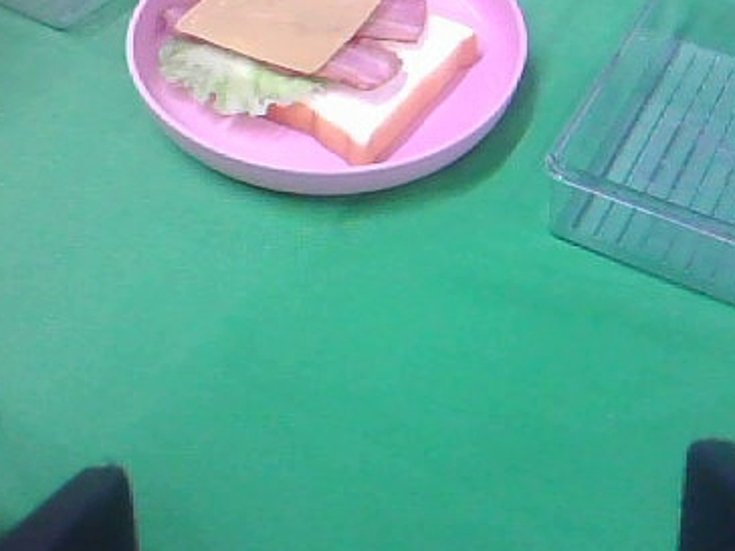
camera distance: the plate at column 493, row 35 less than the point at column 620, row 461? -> no
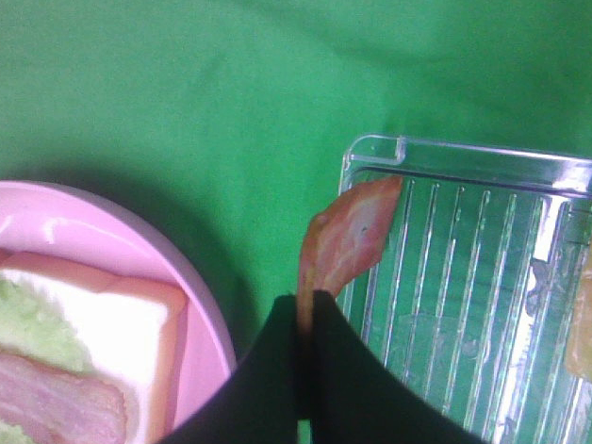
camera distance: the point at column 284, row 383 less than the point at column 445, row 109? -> yes
